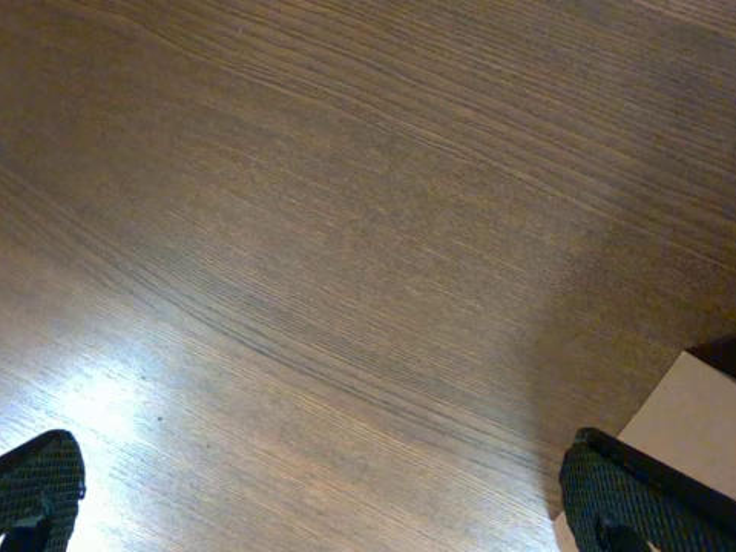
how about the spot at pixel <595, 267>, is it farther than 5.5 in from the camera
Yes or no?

yes

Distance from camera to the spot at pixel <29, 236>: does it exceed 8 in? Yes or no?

yes

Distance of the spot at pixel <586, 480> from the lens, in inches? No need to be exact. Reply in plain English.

The estimated depth of the spot at pixel <586, 480> from the camera is 4 in.

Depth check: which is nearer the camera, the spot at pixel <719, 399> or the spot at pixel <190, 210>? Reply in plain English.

Of the spot at pixel <719, 399> and the spot at pixel <190, 210>, the camera is closer to the spot at pixel <719, 399>.

